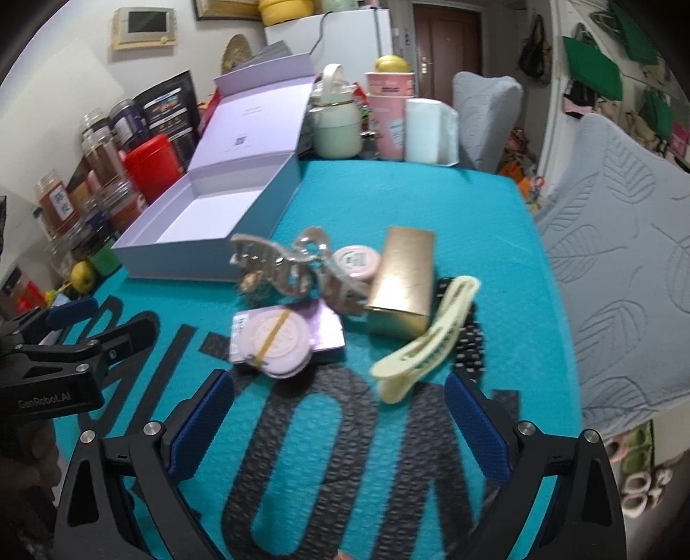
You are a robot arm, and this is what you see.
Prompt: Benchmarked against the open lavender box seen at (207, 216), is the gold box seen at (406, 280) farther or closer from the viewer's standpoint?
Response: closer

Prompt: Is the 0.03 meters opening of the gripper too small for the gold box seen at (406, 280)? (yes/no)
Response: Yes.

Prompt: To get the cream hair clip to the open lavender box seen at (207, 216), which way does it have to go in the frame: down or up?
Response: up

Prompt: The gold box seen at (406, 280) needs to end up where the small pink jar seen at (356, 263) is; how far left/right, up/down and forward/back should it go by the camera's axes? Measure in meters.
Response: 0.035 to the left, 0.017 up and 0.040 forward

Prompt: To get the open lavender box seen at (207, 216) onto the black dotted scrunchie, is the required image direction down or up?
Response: down

